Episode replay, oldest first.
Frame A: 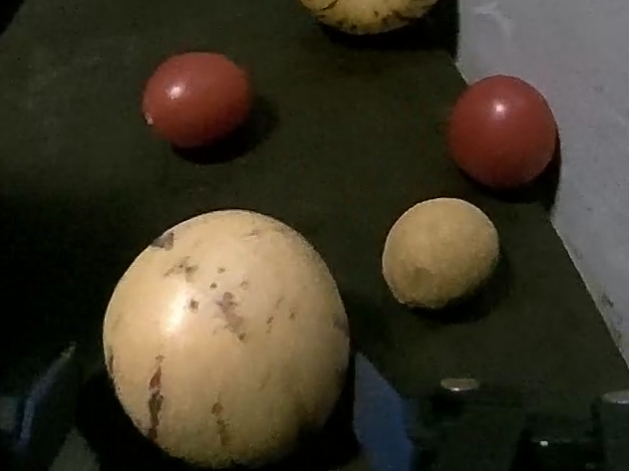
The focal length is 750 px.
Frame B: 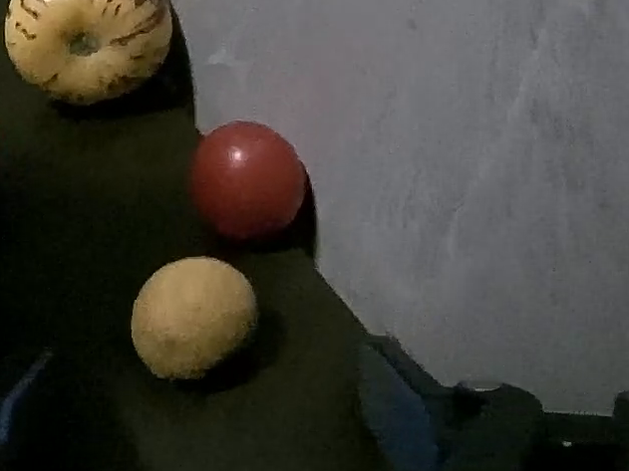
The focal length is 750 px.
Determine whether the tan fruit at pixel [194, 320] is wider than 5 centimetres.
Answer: no
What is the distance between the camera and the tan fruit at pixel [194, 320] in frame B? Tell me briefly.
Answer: Roughly 15.6 centimetres.
